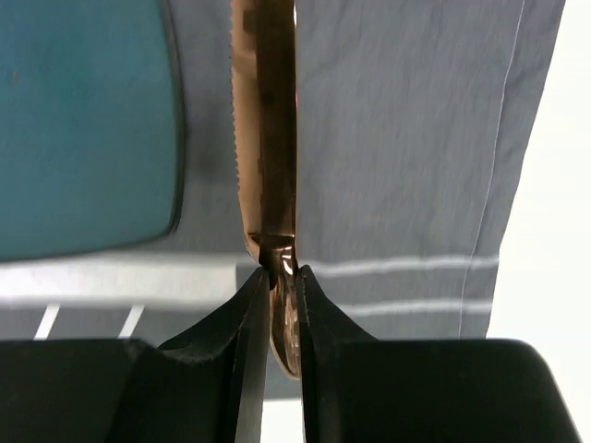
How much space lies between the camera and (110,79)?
16.0 cm

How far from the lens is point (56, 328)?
8.73 inches

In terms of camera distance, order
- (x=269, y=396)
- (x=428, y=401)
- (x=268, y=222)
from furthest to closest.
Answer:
(x=269, y=396) → (x=268, y=222) → (x=428, y=401)

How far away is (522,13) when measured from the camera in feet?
0.565

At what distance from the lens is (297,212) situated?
201mm

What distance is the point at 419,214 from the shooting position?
208mm

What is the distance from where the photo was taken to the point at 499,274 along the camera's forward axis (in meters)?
0.235

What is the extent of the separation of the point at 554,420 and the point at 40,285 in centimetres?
24.8

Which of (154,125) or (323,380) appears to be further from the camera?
(154,125)

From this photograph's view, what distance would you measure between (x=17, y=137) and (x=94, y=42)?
59 millimetres

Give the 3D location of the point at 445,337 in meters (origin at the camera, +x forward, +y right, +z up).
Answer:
(0.246, 0.101, -0.077)

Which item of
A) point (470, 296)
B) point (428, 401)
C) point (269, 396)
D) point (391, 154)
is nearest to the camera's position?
point (428, 401)

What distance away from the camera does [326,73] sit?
0.173 metres

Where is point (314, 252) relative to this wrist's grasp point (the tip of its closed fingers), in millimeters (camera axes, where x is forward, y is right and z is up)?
(63, 15, 3)

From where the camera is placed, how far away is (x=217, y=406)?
0.057 m

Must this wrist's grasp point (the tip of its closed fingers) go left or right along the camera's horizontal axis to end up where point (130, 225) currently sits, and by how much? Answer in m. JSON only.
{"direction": "left", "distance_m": 0.080}

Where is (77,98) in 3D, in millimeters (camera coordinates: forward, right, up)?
(162, -99, 57)

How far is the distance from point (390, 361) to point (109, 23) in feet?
0.578

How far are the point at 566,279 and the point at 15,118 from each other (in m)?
0.330

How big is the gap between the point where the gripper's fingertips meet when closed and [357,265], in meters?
0.081

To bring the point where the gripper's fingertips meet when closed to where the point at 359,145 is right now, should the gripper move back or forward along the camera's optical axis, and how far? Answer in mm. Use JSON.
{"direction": "forward", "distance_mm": 39}

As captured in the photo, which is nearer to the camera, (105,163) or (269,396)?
(105,163)

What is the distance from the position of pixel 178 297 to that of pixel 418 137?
16.6 cm

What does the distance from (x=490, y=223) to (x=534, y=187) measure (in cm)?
3.3

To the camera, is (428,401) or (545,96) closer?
(428,401)

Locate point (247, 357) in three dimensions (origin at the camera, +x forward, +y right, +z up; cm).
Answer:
(7.9, -1.1, -2.9)

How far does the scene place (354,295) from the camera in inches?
8.95
